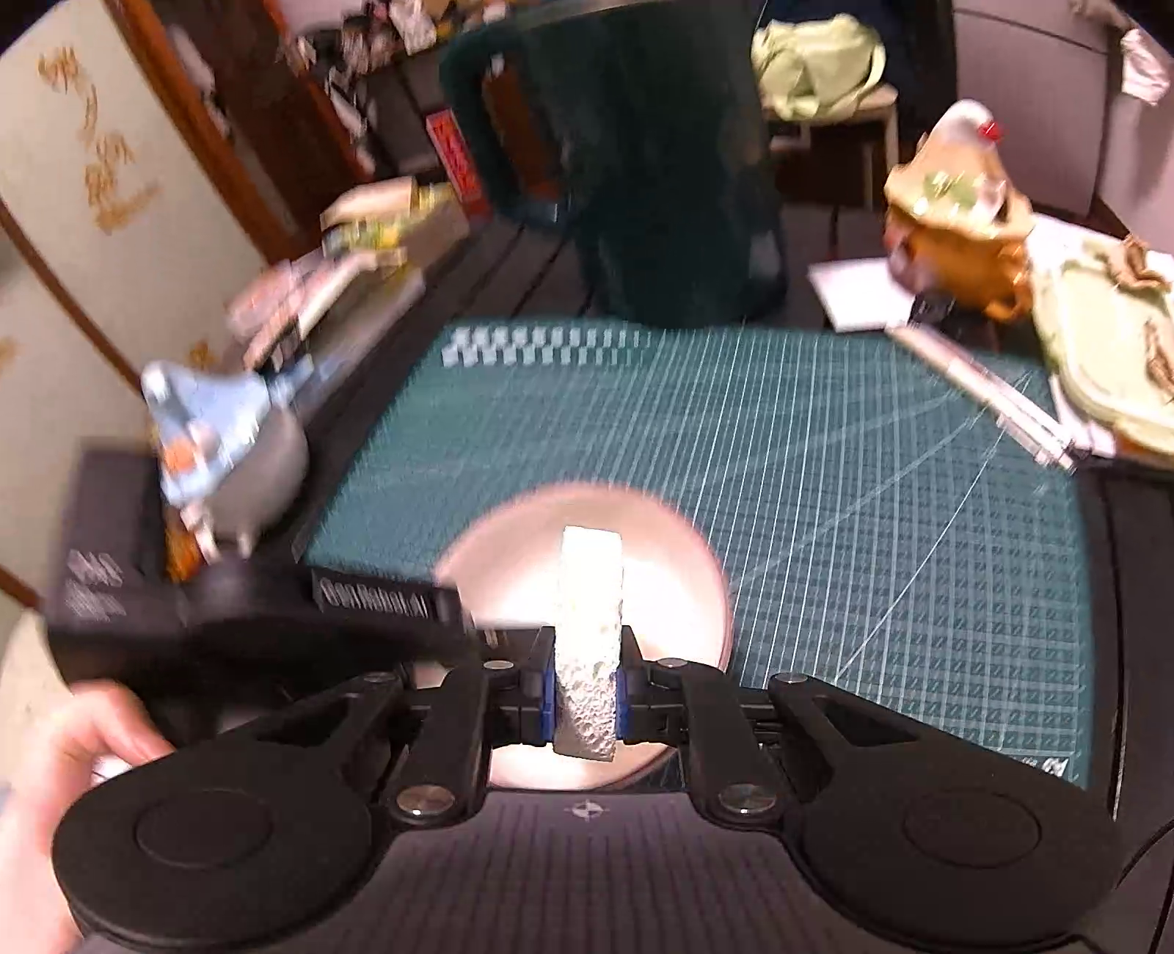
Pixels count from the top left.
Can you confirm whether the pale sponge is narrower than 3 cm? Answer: Yes.
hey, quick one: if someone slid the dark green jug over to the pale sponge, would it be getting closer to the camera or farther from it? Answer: Closer.
